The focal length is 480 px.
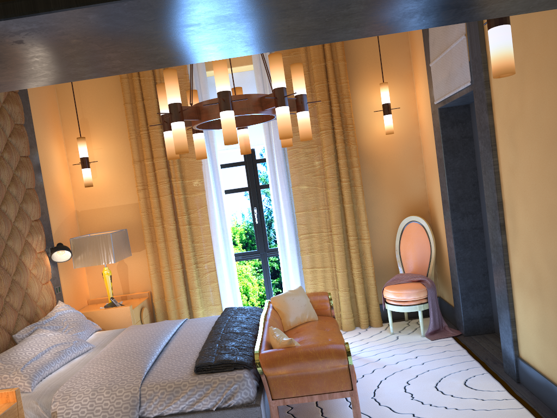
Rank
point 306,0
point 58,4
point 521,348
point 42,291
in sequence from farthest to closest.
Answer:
point 42,291, point 521,348, point 306,0, point 58,4

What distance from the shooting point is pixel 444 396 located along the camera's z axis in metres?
3.44

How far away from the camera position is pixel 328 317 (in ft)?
14.7

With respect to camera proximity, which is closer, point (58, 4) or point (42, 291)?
point (58, 4)

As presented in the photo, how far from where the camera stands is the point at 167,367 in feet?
10.8

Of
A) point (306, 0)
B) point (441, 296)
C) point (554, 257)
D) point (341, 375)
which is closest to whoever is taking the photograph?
point (306, 0)

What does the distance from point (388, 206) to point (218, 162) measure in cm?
193

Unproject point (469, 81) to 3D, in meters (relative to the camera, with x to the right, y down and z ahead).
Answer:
(1.42, -1.02, 3.59)

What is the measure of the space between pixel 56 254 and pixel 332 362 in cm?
301

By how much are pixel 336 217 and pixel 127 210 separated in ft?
7.64

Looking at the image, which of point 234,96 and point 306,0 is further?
point 234,96

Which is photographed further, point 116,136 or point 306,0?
point 116,136

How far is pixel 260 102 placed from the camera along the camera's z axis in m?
3.18

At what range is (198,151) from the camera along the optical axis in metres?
3.74

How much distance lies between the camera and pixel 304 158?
5150mm

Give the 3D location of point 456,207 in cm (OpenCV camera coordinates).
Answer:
(165, -11, 449)

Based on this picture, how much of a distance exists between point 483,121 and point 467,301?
1.86 meters

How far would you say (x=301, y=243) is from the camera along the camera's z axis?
5241mm

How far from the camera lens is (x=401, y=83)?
5220mm

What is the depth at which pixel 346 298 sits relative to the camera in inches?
204

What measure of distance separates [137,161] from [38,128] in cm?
100

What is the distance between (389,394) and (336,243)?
188 cm

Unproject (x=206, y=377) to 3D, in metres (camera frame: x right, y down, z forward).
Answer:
(-0.45, 1.00, 3.04)
